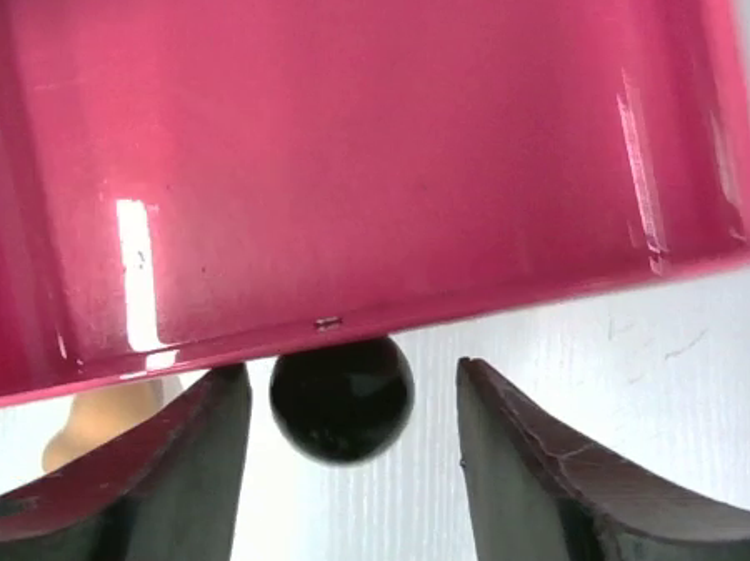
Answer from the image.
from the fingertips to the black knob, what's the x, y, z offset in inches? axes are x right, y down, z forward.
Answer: 0.0, 0.1, -0.7
